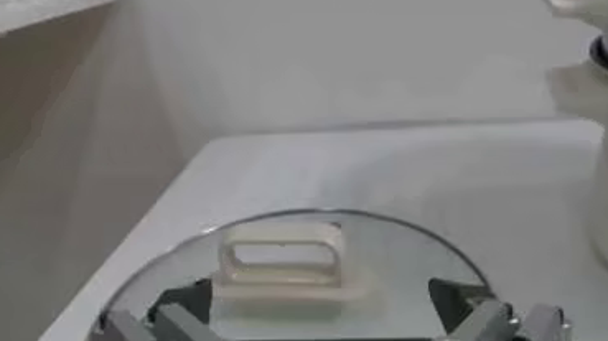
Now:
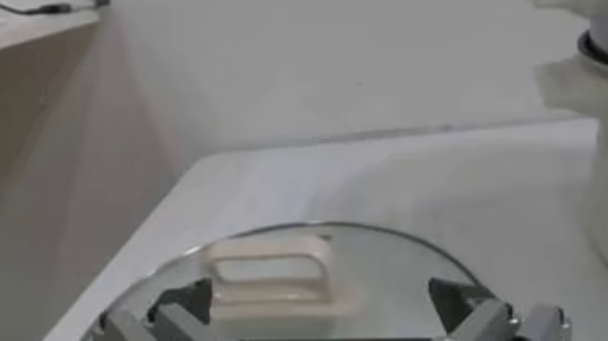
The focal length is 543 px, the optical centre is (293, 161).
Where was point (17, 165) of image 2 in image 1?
[29, 139]
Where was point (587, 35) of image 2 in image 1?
[599, 42]
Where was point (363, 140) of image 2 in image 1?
[371, 130]
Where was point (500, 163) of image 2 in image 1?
[505, 159]
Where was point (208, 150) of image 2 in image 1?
[219, 133]
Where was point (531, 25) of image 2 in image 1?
[543, 24]
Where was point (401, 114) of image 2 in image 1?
[410, 106]
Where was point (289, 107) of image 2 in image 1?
[300, 94]
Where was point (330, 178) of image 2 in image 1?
[339, 166]
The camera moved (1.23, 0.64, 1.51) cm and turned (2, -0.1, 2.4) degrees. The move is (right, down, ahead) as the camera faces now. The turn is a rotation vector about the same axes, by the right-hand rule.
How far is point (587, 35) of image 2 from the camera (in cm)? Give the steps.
Same point in image 1: (599, 42)
Lens distortion: small
Without the rotation = (599, 42) rotated by (-2, 0.1, -2.4) degrees = (593, 49)
Disparity in y = 49 − 35 = 14 px
Pixels from centre = 49 − 161 = -112 px
Depth = (focal length × move down − pixels from centre × move ahead) / disparity = (543 × 0.64 − (-112) × 1.51) / 14 = (347.52 − (-169.12)) / 14 = 516.64 / 14 = 36.9 cm
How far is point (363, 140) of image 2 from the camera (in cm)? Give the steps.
Same point in image 1: (371, 130)
Lens distortion: small
Without the rotation = (371, 130) rotated by (-2, 0.1, -2.4) degrees = (371, 146)
Disparity in x = 371 − 363 = 8 px, too small to triangulate
Estimated depth ≈ 68.0 cm
